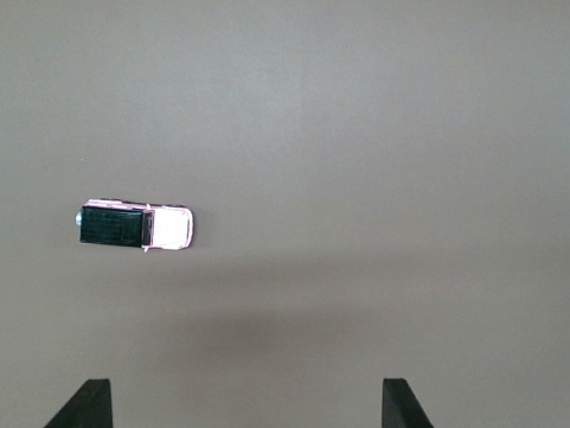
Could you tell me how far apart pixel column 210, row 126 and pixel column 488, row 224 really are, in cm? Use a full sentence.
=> Pixel column 488, row 224 lies at a distance from pixel column 210, row 126 of about 36.7 centimeters.
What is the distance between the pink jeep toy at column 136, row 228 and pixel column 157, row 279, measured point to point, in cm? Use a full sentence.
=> A straight line from the pink jeep toy at column 136, row 228 to pixel column 157, row 279 would be 8.3 centimeters long.
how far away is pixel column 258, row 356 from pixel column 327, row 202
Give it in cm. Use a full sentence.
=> Going straight from pixel column 327, row 202 to pixel column 258, row 356 covers 21.6 centimeters.
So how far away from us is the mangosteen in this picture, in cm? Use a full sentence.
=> I can't answer that: there isn't a mangosteen in the photo.
